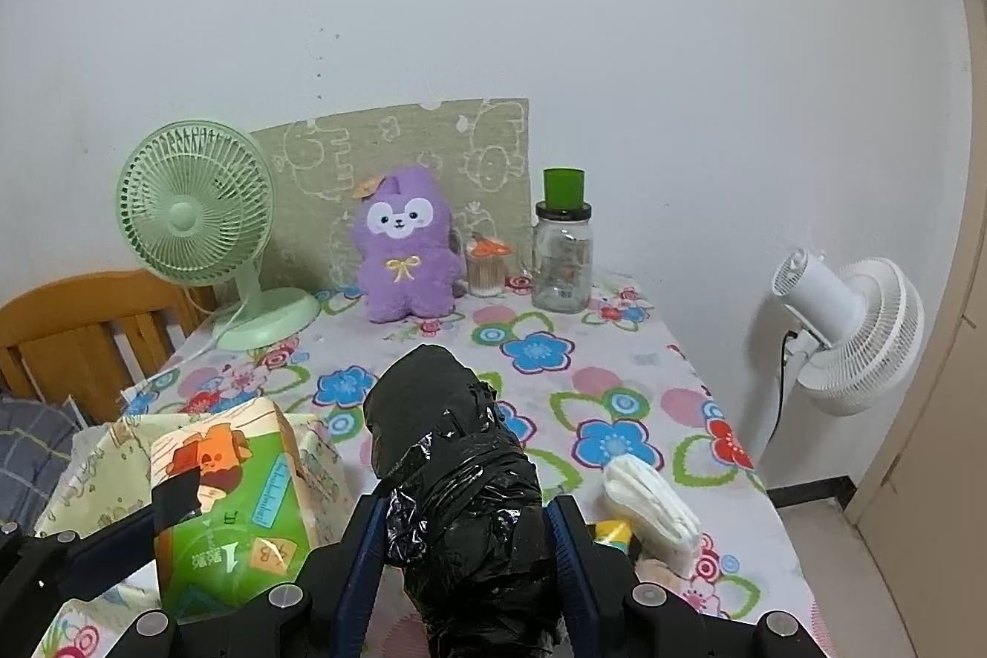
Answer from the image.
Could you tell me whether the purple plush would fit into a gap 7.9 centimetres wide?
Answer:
nope
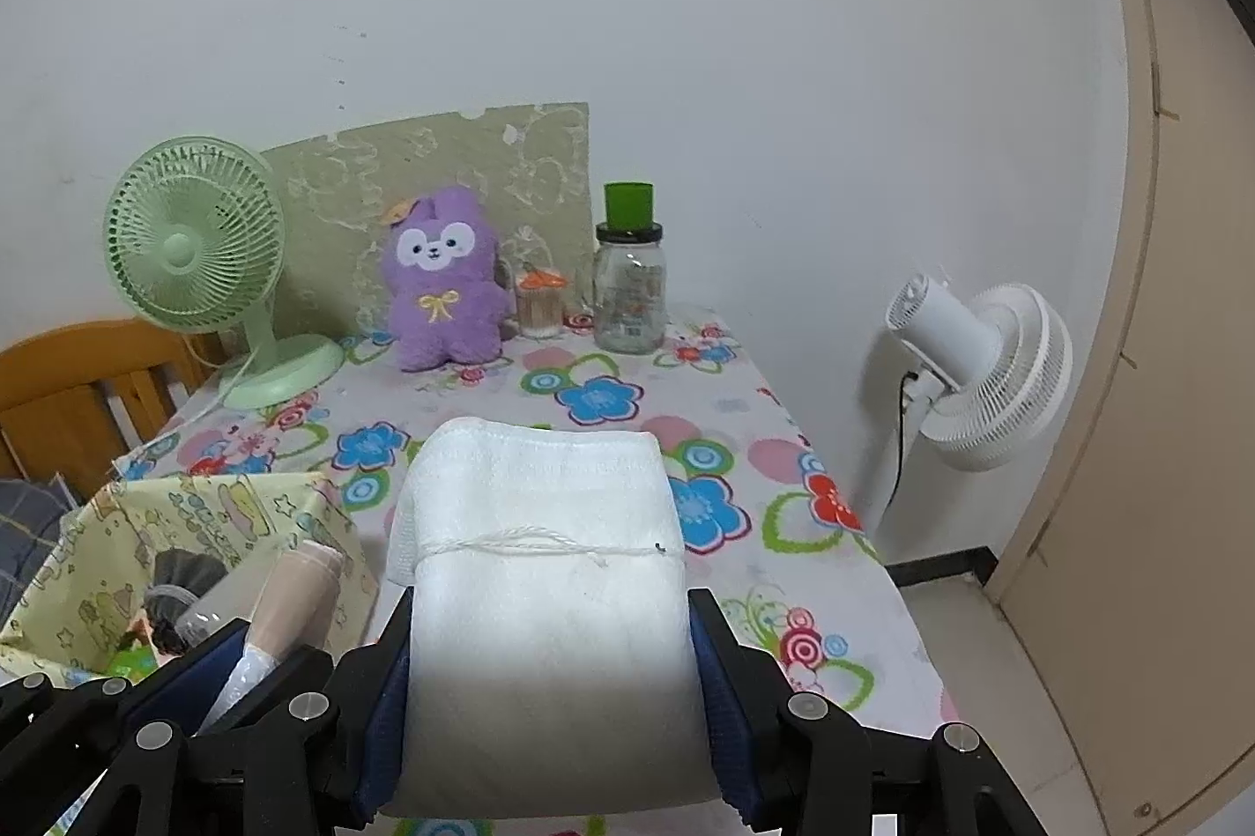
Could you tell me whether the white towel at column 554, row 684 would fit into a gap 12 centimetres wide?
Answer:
yep
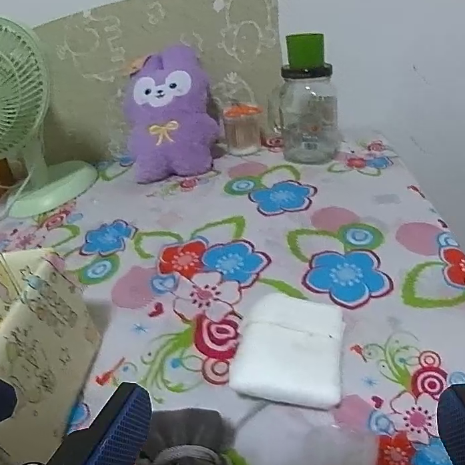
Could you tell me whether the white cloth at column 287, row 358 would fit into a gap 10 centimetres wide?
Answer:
yep
